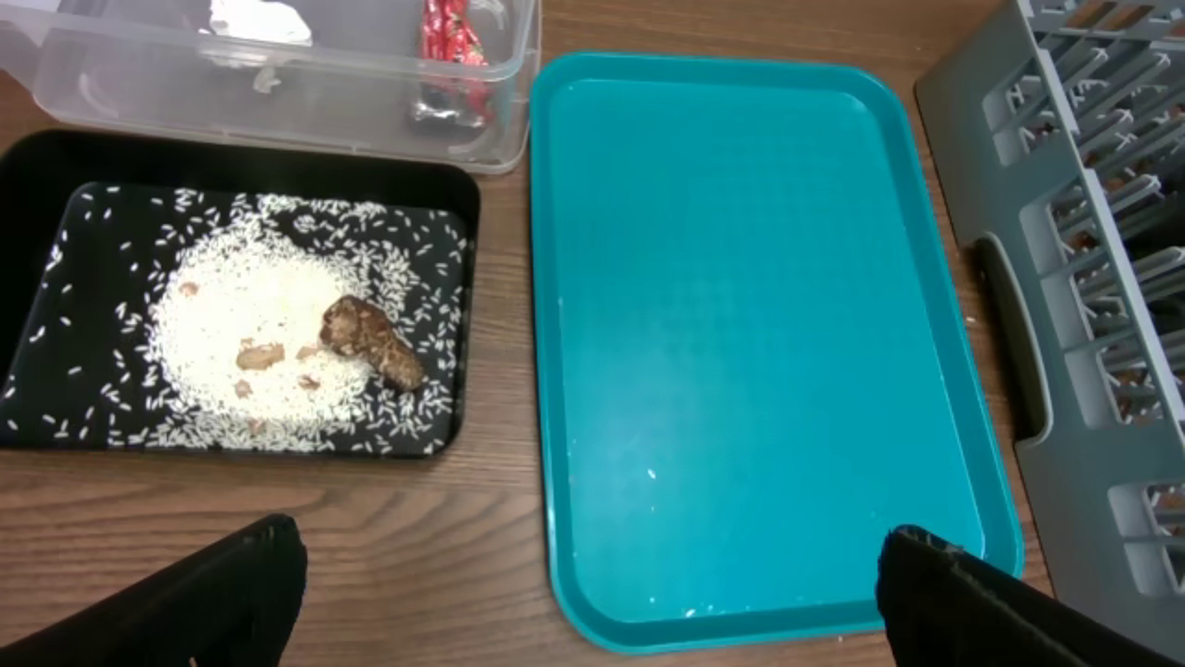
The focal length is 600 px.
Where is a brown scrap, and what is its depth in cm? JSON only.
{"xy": [373, 338], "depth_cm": 34.5}
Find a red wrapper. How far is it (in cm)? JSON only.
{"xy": [449, 28], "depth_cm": 41.9}
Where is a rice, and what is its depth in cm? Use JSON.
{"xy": [243, 343], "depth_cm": 35.7}
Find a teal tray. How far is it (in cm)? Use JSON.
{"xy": [741, 373], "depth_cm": 40.3}
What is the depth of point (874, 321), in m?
0.43
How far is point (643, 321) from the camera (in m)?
0.40
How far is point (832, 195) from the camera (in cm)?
46.1
